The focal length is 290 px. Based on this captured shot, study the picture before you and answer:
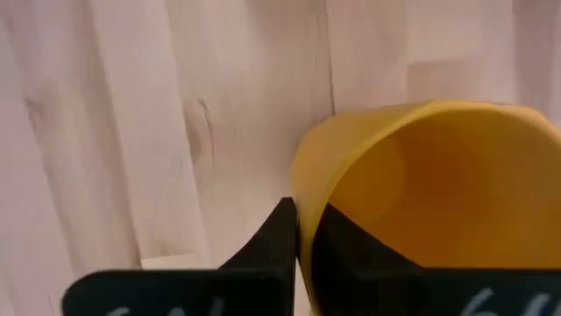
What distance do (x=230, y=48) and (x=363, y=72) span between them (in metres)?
0.08

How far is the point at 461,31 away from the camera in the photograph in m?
0.17

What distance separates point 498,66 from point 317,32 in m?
0.12

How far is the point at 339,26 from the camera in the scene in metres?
0.17

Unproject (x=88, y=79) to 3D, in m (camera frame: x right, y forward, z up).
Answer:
(-0.111, 0.165, 0.047)

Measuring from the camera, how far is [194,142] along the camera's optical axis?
6.86 inches

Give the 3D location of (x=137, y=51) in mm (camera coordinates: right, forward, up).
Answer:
(-82, 164, 63)

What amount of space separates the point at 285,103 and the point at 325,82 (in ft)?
0.09

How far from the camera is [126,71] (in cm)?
16.5

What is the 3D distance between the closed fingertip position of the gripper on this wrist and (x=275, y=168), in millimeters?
72

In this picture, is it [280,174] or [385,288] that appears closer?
[385,288]

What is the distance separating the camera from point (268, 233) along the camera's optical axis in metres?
0.07

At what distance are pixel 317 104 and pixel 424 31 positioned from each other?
0.08 metres

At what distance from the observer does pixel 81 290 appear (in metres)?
0.03

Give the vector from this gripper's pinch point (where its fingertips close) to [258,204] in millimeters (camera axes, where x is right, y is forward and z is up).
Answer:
(-23, 74, -10)

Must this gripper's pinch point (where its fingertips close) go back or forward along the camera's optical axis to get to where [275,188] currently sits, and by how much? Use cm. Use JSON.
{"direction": "forward", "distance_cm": 7.2}

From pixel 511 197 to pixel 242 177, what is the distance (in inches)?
5.27

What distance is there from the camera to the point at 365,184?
0.549 ft

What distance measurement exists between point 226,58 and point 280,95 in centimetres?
3.8

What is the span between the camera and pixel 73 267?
0.600 ft

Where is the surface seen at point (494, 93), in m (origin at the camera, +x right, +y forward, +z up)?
(0.138, 0.178, 0.042)

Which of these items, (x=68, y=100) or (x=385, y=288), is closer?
(x=385, y=288)

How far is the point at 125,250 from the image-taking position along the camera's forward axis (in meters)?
0.18

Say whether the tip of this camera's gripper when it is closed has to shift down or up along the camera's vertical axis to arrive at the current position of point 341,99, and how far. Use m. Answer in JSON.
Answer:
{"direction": "up", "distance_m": 0.055}

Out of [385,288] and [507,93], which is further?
[507,93]
